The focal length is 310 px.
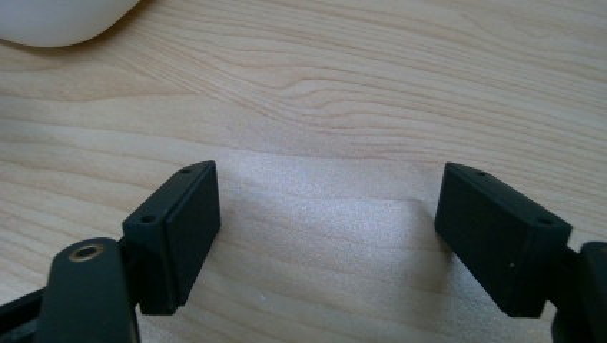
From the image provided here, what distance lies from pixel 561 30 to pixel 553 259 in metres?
0.14

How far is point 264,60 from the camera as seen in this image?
0.14m

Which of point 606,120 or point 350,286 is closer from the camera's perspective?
point 350,286

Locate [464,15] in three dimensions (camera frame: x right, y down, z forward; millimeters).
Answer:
(80, -78, 153)

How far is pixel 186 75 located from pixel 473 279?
0.434 feet

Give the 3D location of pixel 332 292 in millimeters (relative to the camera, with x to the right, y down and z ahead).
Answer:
(9, 36, 93)

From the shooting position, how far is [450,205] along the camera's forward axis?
0.08m

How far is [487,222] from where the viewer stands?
70mm

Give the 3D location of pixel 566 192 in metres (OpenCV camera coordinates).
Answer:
(0.093, 0.007, 0.109)

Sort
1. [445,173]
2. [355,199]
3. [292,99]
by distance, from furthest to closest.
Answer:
[292,99], [355,199], [445,173]

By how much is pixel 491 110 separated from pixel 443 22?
55mm

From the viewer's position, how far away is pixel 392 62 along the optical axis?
0.14 meters

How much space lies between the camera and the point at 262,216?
10.4cm

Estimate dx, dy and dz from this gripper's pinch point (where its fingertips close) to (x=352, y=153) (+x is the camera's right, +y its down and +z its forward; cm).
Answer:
(1.0, -1.3, 0.3)

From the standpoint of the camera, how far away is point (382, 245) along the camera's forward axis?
100 mm

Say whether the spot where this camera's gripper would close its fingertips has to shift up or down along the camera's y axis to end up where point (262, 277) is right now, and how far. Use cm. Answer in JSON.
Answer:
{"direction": "down", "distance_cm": 2.6}

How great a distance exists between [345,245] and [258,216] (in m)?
0.03

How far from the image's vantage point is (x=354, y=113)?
124 mm

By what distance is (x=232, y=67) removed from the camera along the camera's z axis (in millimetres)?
136

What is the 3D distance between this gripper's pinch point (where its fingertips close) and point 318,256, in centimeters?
2.5

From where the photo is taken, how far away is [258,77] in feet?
0.44

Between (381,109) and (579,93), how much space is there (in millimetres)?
85

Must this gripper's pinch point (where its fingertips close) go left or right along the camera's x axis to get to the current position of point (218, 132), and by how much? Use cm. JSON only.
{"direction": "left", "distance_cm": 4.1}

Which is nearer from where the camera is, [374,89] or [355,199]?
[355,199]

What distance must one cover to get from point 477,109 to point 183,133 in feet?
0.39

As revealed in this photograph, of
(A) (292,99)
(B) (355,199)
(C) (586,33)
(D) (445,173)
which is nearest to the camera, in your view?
(D) (445,173)

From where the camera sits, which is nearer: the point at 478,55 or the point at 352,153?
the point at 352,153
